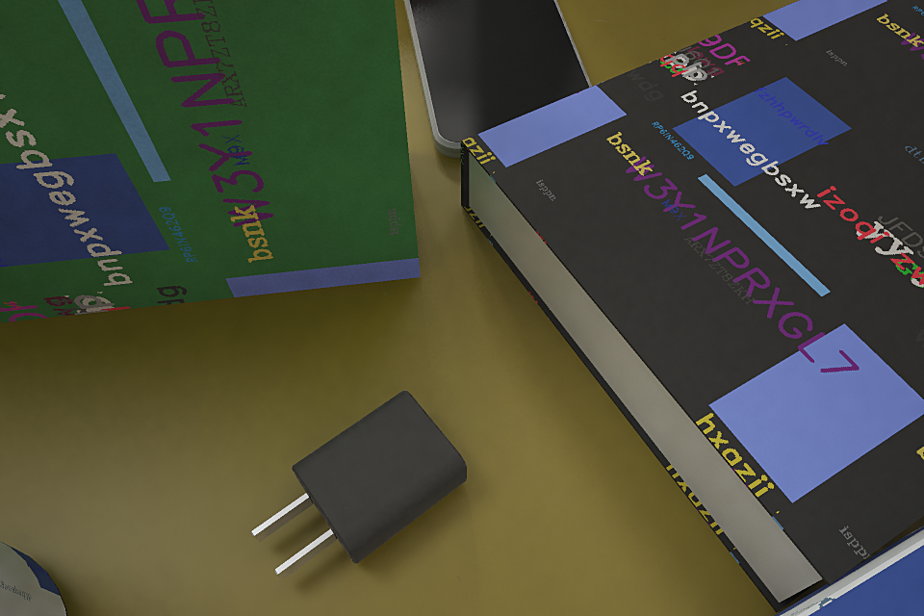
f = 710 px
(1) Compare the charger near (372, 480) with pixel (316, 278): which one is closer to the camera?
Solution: The charger near (372, 480)
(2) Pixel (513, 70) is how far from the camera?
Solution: 30.3 cm
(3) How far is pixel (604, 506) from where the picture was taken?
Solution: 20.8 cm
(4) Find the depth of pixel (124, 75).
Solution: 16.9 cm
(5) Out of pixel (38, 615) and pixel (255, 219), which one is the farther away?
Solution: Pixel (255, 219)
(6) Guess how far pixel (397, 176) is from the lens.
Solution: 20.9 cm
